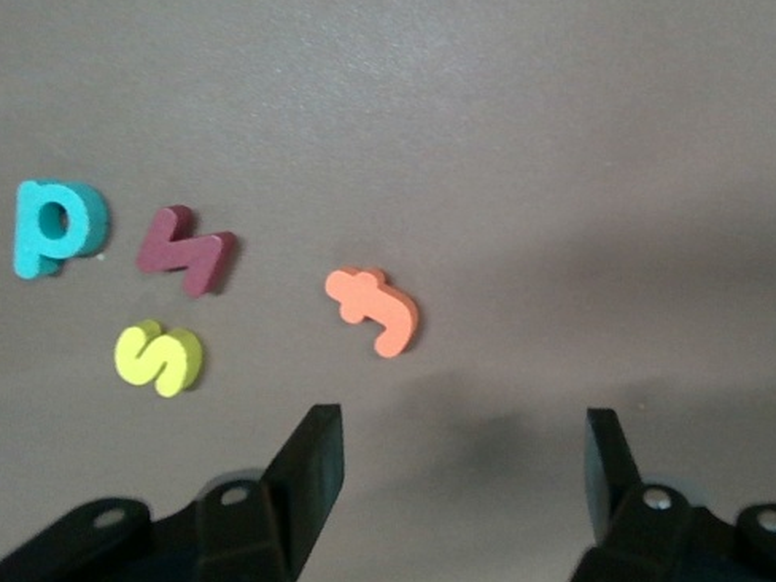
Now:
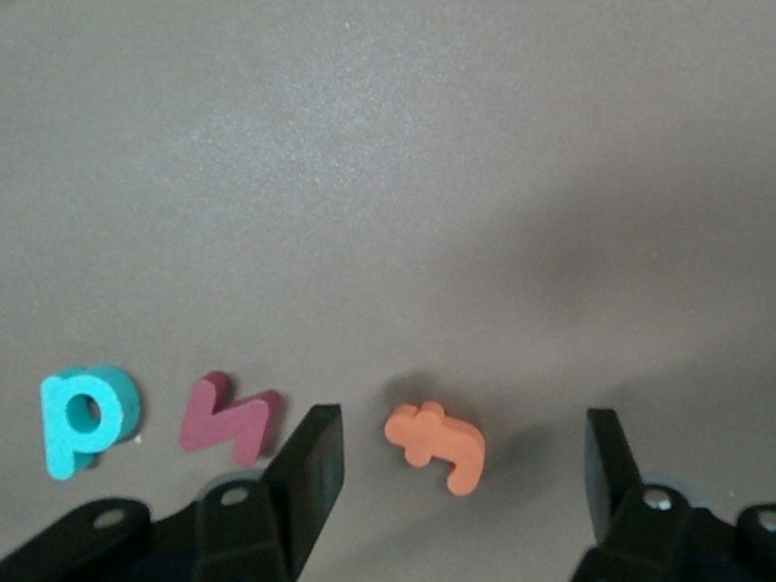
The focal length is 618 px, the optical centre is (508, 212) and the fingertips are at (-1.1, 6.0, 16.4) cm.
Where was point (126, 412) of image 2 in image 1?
[93, 227]
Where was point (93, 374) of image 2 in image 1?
[67, 186]
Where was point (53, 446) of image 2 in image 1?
[22, 245]
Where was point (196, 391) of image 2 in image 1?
[159, 218]
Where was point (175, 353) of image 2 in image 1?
[145, 181]
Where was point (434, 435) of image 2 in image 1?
[370, 296]
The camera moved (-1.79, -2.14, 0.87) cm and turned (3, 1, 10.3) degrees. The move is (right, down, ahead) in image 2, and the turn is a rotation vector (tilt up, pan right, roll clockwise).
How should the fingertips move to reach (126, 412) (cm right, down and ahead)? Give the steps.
Match in image 1: (93, 227)
Lens distortion: small
Without the rotation = (93, 227) rotated by (-3, -1, -10.3) degrees = (87, 336)
Shift in y = 336 - 412 = -76 px
Pixels from centre = 336 - 212 = 124 px
Depth = (focal length * move down - pixels from centre * move ahead) / shift = (618 * (-2.14) - 124 * 0.87) / (-76) = (-1322.52 - 107.88) / (-76) = -1430.4 / (-76) = 18.8 cm
Right of the camera ~ -11.8 cm
Down from the camera ~ 6.2 cm
Offset = (right, down, depth) - fingertips = (-11.8, 6.2, 18.8) - (-1.1, 6.0, 16.4) = (-10.7, 0.2, 2.4) cm
Between the fingers? no
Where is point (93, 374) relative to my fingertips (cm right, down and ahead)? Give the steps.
Match in image 1: (67, 186)
Lens distortion: small
Without the rotation = (67, 186) rotated by (-3, -1, -10.3) degrees = (55, 300)
Shift in y = 300 - 374 = -74 px
Pixels from centre = 300 - 212 = 88 px
Depth = (focal length * move down - pixels from centre * move ahead) / shift = (618 * (-2.14) - 88 * 0.87) / (-74) = (-1322.52 - 76.56) / (-74) = -1399.08 / (-74) = 18.9 cm
Right of the camera ~ -12.9 cm
Down from the camera ~ 5.0 cm
Offset = (right, down, depth) - fingertips = (-12.9, 5.0, 18.9) - (-1.1, 6.0, 16.4) = (-11.8, -1.0, 2.5) cm
Between the fingers? no
